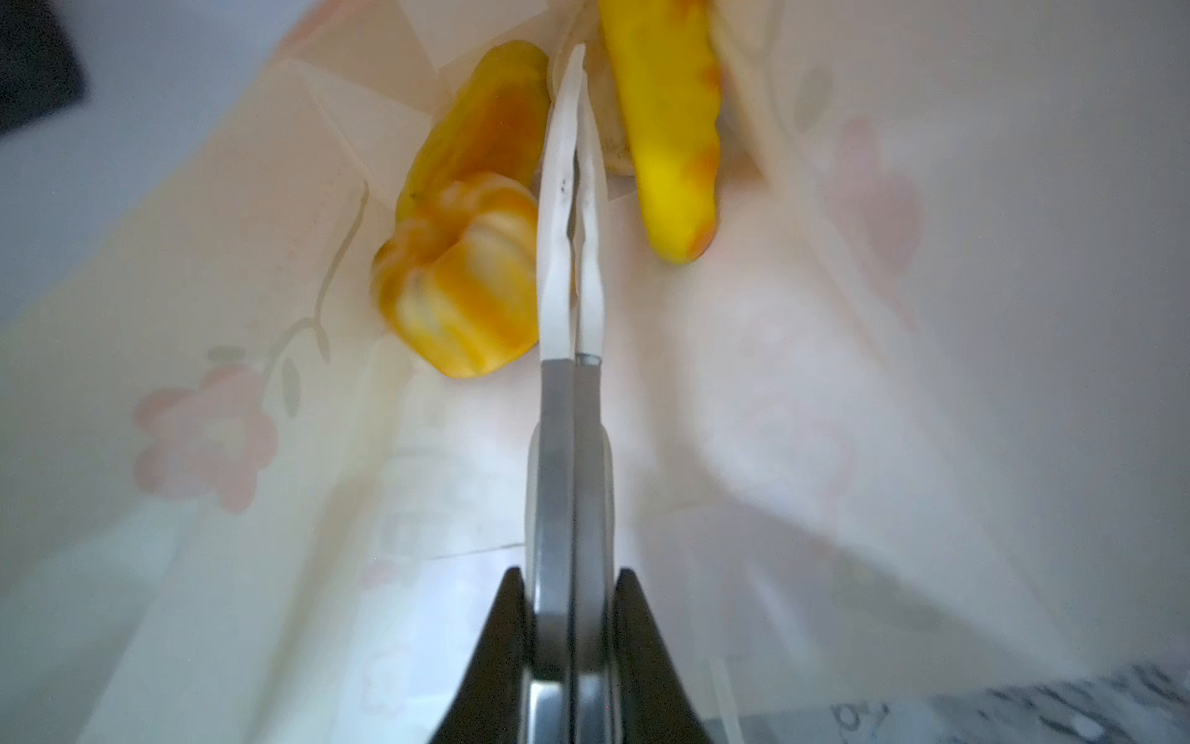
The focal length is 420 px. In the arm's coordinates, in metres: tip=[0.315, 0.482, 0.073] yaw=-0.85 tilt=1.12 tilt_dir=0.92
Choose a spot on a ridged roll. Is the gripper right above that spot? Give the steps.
Ridged roll: pixel (463, 290)
Where the gripper would land: (573, 595)
Error right in the picture ≈ -0.046 m
Error up in the picture ≈ 0.103 m
Picture right, in the arm's axes = (cos(yaw), sin(yaw)) = (cos(-0.85), sin(-0.85)) = (0.660, -0.751)
Picture up, in the arm's axes = (-sin(yaw), cos(yaw)) = (0.751, 0.660)
Move = error right × picture right + error up × picture up = -0.046 × (0.660, -0.751) + 0.103 × (0.751, 0.660) = (0.047, 0.103) m
Target = tip + move = (0.315, 0.482) + (0.047, 0.103) = (0.362, 0.585) m
Length of the move = √(0.047² + 0.103²) = 0.113 m
Lined up (within 0.02 m)? 0.113 ≥ 0.02, so no
